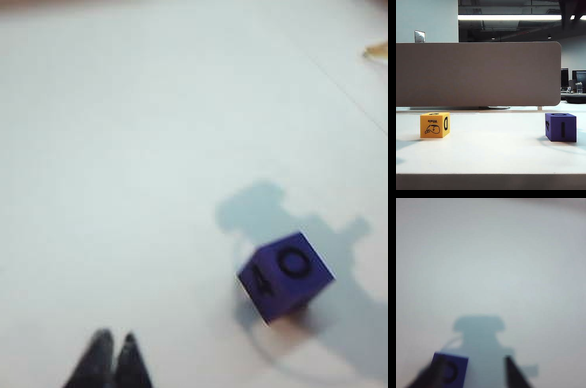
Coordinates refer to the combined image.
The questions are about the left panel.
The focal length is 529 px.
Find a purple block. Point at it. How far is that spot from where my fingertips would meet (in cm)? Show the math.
Where the fingertips would meet: pixel (116, 354), depth ≈ 9.5 cm
Purple block: pixel (287, 271), depth ≈ 44.5 cm
Ahead = object depth - fingertip depth = 44.5 - 9.5 = 35.0 cm
Right of the fingertips ≈ 10.8 cm
Down from the fingertips ≈ 7.1 cm
Straight-line distance = sqrt(ahead^2 + right^2 + down^2) = sqrt(35.0^2 + 10.8^2 + 7.1^2) = 37.3 cm
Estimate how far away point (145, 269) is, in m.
0.470
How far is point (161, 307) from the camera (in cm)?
45.1
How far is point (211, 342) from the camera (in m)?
0.442
